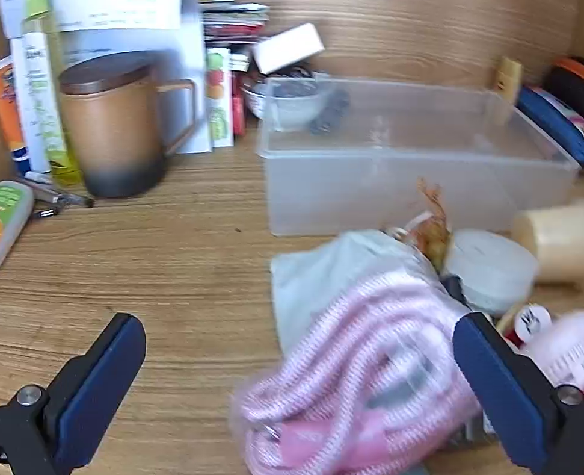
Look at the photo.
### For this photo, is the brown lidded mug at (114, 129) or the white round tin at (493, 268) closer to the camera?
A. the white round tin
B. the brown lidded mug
A.

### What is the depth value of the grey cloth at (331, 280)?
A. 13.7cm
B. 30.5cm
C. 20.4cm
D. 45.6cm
C.

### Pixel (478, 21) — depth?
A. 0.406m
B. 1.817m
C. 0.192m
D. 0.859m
A.

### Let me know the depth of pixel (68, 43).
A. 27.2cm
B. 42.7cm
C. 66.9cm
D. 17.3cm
A.

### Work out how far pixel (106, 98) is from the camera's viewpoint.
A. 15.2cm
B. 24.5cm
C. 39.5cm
B.

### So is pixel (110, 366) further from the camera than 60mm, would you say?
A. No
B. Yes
B.

